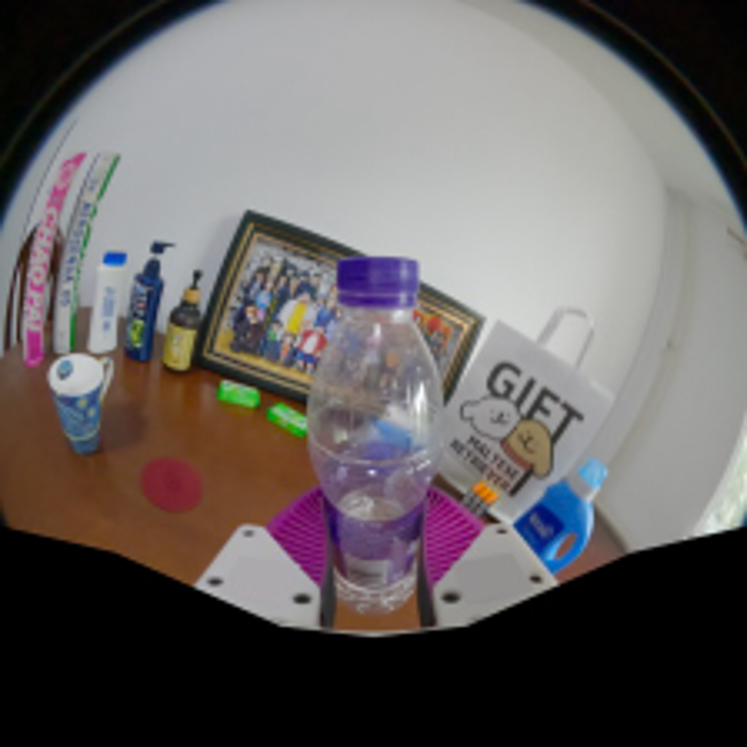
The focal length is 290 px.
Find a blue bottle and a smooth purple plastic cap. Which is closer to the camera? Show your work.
Blue bottle: pixel (565, 508), depth ≈ 35.8 cm
Smooth purple plastic cap: pixel (365, 275), depth ≈ 8.5 cm
Comparison: 8.5 < 35.8
Closer: smooth purple plastic cap
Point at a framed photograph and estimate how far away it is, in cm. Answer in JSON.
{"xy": [275, 308], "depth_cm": 56.8}
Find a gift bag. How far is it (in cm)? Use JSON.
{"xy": [521, 415], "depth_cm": 51.3}
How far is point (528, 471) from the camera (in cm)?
49.1
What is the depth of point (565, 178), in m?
0.64
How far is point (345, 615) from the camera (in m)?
0.23
